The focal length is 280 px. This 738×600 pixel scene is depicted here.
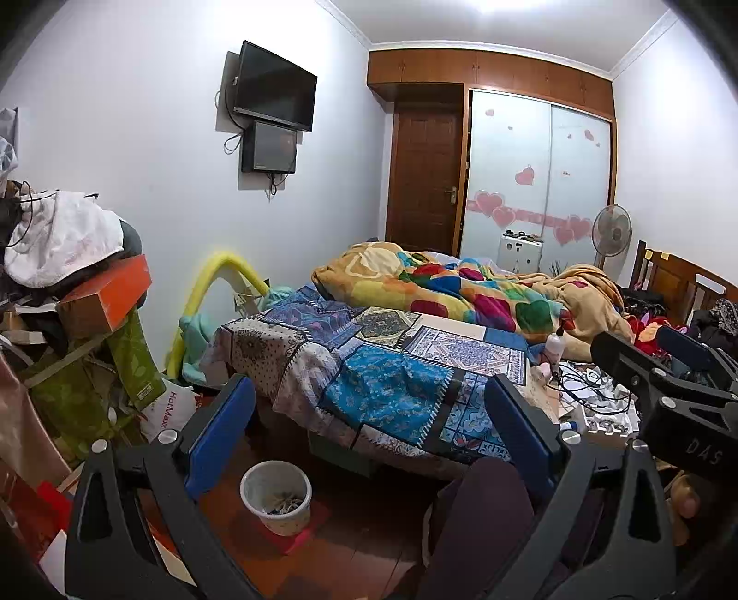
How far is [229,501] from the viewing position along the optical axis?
643 mm

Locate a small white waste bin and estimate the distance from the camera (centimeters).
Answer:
(276, 496), 67.1 centimeters

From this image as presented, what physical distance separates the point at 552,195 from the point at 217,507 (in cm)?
308.4

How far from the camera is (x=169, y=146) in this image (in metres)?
0.86

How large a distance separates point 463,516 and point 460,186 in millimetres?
2584

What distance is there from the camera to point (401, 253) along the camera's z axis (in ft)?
4.46

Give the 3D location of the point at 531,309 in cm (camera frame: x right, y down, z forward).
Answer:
(58.4, 4.1, 90.1)

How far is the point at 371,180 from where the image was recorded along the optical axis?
9.811 ft

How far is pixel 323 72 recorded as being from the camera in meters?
1.67

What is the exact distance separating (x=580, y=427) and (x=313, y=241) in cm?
208.6

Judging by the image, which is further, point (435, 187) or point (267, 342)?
point (435, 187)

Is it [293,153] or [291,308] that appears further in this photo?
[293,153]

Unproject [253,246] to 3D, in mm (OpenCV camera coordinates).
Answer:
(-686, -302, 1569)

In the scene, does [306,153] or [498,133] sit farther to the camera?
[498,133]

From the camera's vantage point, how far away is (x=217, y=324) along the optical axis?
137.7 cm

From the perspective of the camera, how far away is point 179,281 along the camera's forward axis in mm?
1112

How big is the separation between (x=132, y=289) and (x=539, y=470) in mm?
773

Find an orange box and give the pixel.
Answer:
(106, 296)

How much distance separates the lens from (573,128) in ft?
5.85
